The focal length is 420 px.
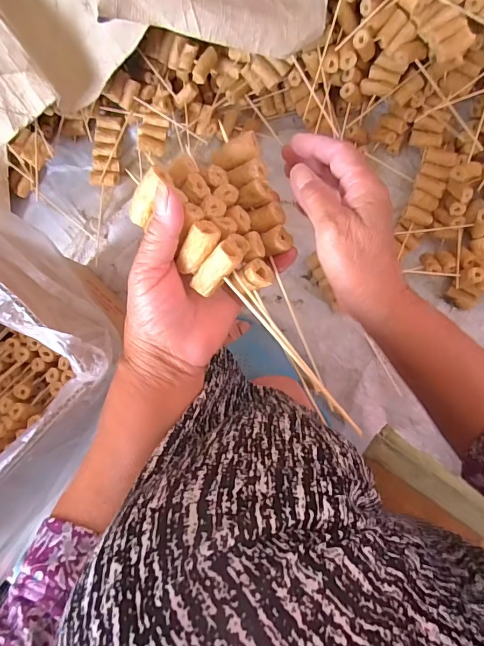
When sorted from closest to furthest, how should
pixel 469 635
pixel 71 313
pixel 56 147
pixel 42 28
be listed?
pixel 469 635
pixel 71 313
pixel 42 28
pixel 56 147

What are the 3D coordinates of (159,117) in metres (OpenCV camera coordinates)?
(-0.114, -0.285, 0.582)

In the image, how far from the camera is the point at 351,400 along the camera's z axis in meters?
0.569

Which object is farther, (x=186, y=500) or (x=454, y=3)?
(x=454, y=3)

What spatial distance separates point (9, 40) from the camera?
1.568ft

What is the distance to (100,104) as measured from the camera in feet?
1.969

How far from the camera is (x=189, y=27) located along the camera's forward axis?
1.467 feet

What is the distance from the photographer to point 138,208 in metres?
0.289

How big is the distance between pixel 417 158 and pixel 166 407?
1.695ft

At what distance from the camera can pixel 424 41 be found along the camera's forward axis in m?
0.486

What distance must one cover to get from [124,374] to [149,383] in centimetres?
1.8

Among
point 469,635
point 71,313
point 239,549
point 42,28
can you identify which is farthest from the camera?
point 42,28

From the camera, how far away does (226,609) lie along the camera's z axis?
0.443 feet

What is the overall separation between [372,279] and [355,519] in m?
0.152

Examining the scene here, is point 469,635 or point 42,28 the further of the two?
point 42,28

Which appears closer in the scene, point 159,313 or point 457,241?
point 159,313

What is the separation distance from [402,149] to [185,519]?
591 millimetres

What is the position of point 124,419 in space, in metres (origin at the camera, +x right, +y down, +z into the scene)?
(-0.075, 0.062, 0.270)

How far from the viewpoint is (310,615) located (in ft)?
0.477

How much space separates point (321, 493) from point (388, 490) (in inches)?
13.51

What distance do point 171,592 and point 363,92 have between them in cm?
58.5

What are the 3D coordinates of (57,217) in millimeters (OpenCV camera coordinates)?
(-273, -156, 621)

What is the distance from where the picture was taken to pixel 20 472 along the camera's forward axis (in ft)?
1.011
